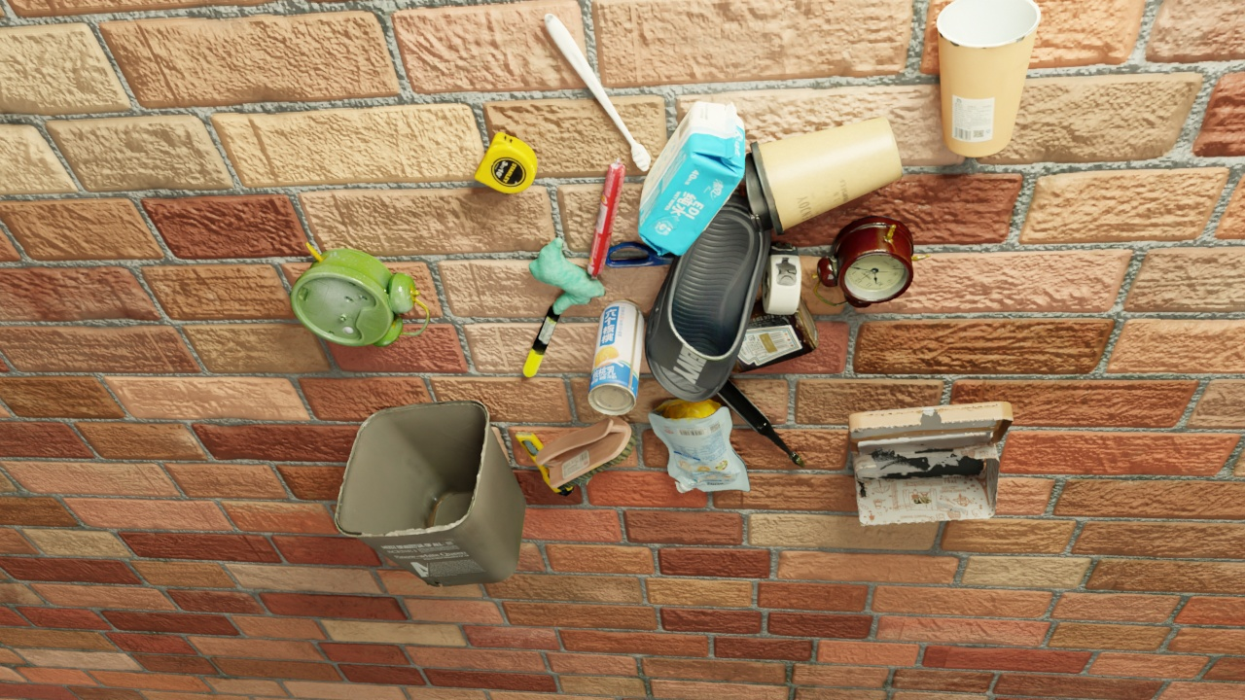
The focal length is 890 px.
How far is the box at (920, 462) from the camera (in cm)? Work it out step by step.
Opposite edges: (849, 421), (1012, 421)
Physical size across the line of sight ~ 20.2 cm
Size in the image = 1012 - 849 = 163 px
Depth = focal length * physical size / size in the image = 890 * 20.2 / 163 = 110.3 cm
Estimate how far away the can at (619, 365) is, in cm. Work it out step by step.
Opposite edges: (626, 300), (609, 415)
Physical size across the line of sight ~ 13.2 cm
Size in the image = sqrt((626 - 609)**2 + (415 - 300)**2) = 116 px
Depth = focal length * physical size / size in the image = 890 * 13.2 / 116 = 101.3 cm
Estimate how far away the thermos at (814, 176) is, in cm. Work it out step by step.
Opposite edges: (746, 193), (901, 161)
Physical size across the line of sight ~ 14.9 cm
Size in the image = sqrt((901 - 746)**2 + (193 - 161)**2) = 158 px
Depth = focal length * physical size / size in the image = 890 * 14.9 / 158 = 83.9 cm
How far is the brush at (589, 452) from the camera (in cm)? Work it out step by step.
Opposite edges: (539, 466), (626, 420)
Physical size across the line of sight ~ 13.3 cm
Size in the image = sqrt((626 - 539)**2 + (466 - 420)**2) = 98 px
Depth = focal length * physical size / size in the image = 890 * 13.3 / 98 = 120.8 cm
